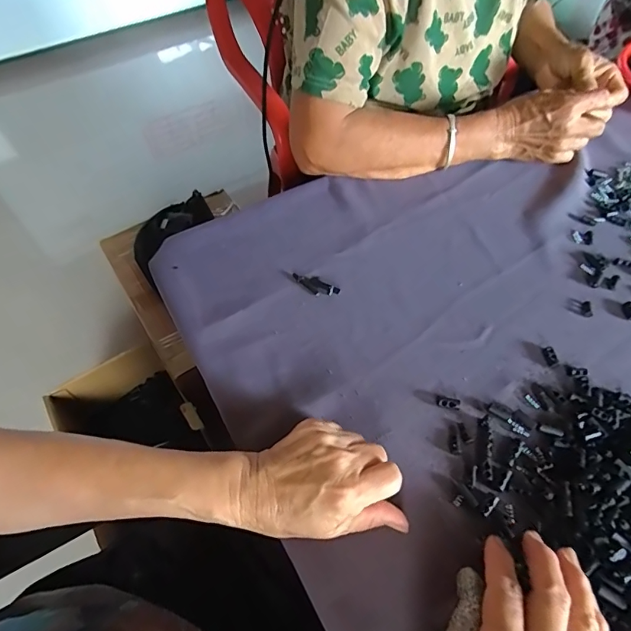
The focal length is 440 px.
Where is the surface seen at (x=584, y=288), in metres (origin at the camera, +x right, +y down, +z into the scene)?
(0.271, -0.027, 0.445)

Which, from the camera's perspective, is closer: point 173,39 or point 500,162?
point 500,162

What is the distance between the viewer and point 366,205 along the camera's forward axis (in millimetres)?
516

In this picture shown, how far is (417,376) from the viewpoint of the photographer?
0.393 m

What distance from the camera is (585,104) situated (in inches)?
19.23

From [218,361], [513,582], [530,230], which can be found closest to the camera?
[513,582]

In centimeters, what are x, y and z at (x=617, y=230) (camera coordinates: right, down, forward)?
(33.5, -9.4, 48.8)

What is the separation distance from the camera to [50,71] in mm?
1940

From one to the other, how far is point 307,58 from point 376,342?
327 mm

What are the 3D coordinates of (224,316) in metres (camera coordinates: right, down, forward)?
(-0.089, 0.001, 0.431)

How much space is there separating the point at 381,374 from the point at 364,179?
265 mm

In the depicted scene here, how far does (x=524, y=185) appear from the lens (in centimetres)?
53.6

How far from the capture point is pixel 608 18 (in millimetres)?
1056

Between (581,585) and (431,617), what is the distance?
0.095 meters

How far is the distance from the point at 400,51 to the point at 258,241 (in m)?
0.299

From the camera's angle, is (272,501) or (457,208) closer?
(272,501)

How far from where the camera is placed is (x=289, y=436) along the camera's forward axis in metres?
0.323

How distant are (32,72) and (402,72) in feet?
6.776

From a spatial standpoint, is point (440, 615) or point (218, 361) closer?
point (440, 615)

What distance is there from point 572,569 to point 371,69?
0.510m

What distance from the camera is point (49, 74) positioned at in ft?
6.407

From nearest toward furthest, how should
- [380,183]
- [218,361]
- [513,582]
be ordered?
[513,582] < [218,361] < [380,183]

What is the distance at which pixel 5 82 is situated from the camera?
1.932 meters
